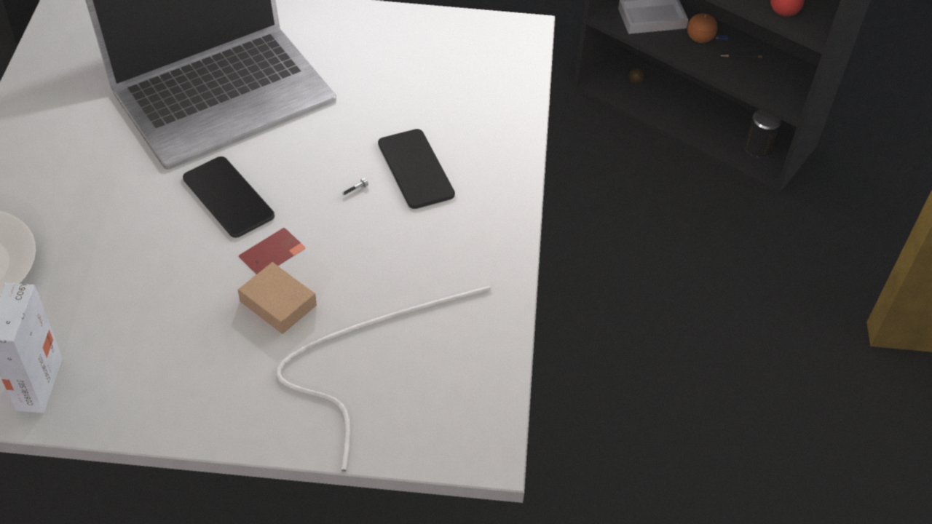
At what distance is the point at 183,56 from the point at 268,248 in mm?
434

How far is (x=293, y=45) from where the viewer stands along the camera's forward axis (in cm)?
209.0

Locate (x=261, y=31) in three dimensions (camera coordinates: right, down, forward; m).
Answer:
(-0.353, -0.398, 2.103)

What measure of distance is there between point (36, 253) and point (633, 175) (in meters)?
1.76

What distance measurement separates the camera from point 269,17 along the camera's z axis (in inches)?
82.49

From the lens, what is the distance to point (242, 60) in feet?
6.76

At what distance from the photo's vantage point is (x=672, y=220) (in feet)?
10.12

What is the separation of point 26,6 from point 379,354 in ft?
6.75

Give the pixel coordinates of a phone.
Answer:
[228, 196]

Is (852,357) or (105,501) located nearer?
(105,501)

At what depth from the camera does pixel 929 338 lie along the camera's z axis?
2811mm

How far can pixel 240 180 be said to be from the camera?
6.207ft

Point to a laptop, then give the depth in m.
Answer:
(203, 71), 2.039 m

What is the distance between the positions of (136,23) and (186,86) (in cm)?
12.8

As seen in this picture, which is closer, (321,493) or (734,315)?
(321,493)

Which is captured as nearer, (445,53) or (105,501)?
(445,53)

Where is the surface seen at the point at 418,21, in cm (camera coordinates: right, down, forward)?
(-8.5, -42.7, 216.2)

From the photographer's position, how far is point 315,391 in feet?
5.43

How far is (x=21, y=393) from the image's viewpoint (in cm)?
158.9
